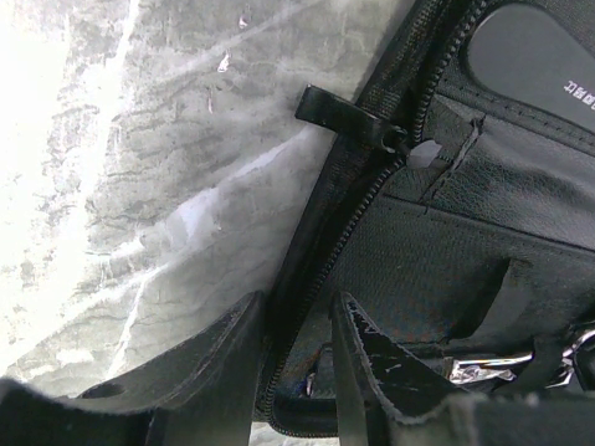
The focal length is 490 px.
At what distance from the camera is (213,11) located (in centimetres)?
10.6

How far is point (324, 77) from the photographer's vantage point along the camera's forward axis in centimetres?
12.1

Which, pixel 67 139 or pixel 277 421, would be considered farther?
pixel 277 421

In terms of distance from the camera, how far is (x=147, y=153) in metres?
0.117

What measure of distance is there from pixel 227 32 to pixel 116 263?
6.5 centimetres

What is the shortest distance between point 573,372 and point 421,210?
0.418 feet

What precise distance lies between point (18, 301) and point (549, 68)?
0.155 meters

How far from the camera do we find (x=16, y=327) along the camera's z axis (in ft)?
0.427

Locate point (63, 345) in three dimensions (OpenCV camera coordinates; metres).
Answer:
(-0.066, 0.035, 0.138)

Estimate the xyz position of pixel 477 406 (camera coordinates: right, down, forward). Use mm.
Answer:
(12, 13, 32)

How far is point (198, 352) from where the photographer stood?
9.4 cm

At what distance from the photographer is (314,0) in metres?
0.111

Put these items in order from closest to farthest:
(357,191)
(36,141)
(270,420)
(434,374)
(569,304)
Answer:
(434,374) → (36,141) → (357,191) → (270,420) → (569,304)

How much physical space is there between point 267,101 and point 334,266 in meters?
0.054

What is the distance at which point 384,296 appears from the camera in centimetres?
16.1

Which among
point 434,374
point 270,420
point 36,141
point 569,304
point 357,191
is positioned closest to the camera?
point 434,374

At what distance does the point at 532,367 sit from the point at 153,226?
166mm

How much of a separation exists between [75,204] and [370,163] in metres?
0.076

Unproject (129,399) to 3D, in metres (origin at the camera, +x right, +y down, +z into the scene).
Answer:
(-0.023, 0.025, 0.067)

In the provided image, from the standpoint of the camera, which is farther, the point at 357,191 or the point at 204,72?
the point at 357,191

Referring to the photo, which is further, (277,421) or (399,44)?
(277,421)

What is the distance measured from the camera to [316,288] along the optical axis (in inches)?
5.65

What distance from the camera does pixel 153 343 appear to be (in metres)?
0.147
